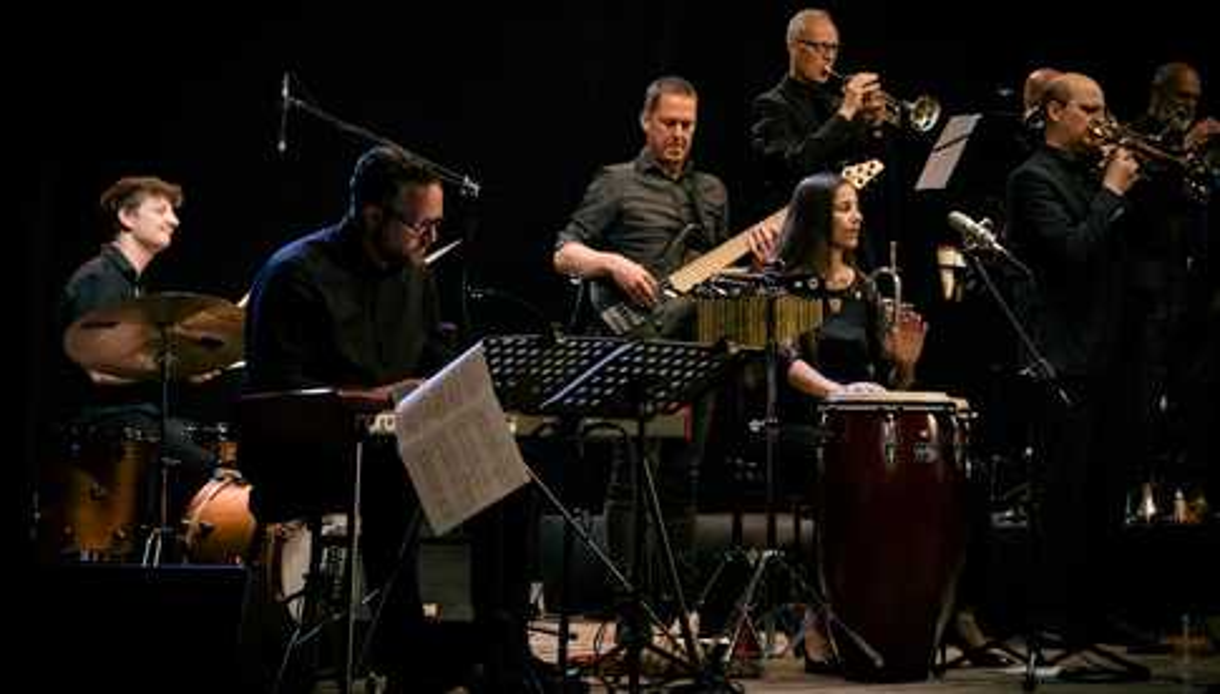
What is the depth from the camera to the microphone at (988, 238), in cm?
1154.7
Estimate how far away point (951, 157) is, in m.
12.445
